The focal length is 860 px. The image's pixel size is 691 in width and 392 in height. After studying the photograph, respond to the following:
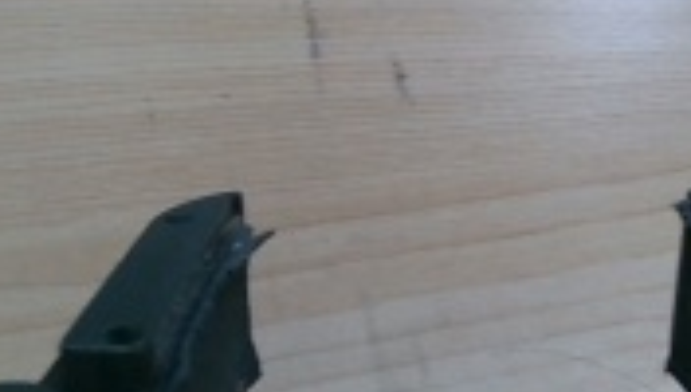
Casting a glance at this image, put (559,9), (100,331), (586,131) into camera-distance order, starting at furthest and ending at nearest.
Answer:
(559,9), (586,131), (100,331)

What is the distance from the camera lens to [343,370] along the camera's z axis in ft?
0.56

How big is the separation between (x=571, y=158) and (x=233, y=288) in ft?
0.45

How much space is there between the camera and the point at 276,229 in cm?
19.2

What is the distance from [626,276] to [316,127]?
8.1cm

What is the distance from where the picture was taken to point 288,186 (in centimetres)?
19.9

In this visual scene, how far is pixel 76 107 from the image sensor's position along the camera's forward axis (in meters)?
0.21

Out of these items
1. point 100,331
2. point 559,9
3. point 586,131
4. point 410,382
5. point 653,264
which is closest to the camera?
point 100,331

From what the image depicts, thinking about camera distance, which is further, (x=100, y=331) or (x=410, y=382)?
(x=410, y=382)

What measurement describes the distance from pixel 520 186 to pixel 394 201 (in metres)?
0.03

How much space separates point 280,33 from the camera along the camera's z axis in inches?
9.00

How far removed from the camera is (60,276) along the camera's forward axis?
0.18 m

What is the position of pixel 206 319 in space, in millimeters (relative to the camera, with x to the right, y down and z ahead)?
(-13, 12, 82)

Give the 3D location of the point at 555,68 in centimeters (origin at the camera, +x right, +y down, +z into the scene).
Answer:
(5.7, -3.4, 22.8)

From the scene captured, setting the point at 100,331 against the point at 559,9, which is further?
the point at 559,9

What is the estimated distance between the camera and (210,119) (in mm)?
209

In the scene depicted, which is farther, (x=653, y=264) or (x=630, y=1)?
(x=630, y=1)

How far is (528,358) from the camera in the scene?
17.6 centimetres

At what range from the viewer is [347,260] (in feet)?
0.62

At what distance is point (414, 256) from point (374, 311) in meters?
0.02

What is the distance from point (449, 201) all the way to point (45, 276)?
9.1 centimetres

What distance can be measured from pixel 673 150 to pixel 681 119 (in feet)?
0.04

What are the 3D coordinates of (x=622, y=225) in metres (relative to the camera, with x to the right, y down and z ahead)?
(0.065, 0.007, 0.198)
